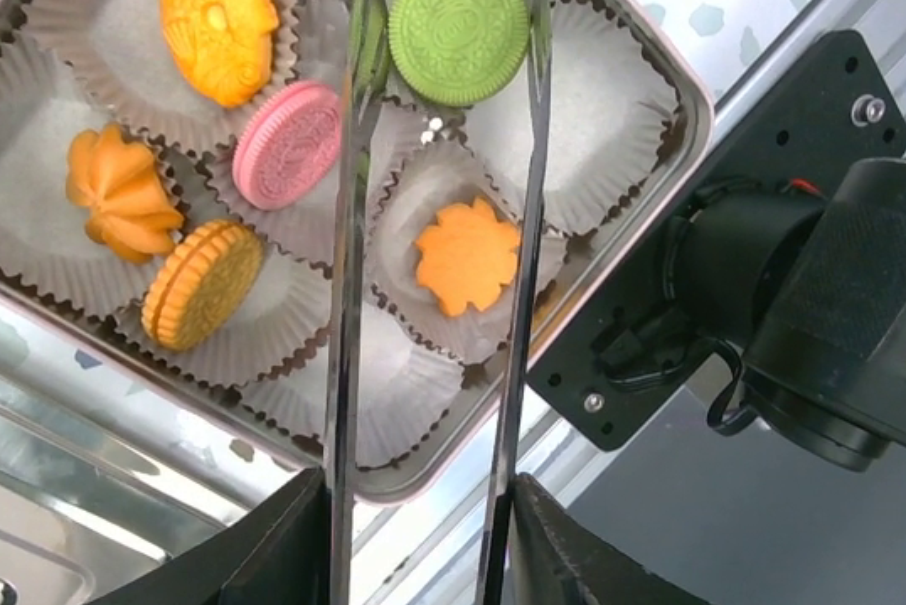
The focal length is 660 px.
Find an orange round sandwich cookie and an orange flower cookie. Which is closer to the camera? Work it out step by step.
Orange round sandwich cookie: pixel (202, 283), depth ≈ 20.1 cm
Orange flower cookie: pixel (467, 255), depth ≈ 24.7 cm
Compare the depths: 20.1 < 24.7
Closer to the camera: orange round sandwich cookie
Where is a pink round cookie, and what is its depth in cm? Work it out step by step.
Location: (288, 142)
Opposite edges: (243, 194), (336, 94)
Span in the image = sqrt((336 - 243)^2 + (194 - 94)^2) = 137 px
Physical span ≈ 4.2 cm
Distance = focal length * physical span / span in the image = 660 * 4.2 / 137 = 20.2 cm
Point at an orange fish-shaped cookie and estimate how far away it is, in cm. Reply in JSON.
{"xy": [216, 27], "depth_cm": 19.0}
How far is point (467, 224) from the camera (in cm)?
24.3
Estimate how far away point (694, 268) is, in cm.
26.4
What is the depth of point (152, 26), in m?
0.199
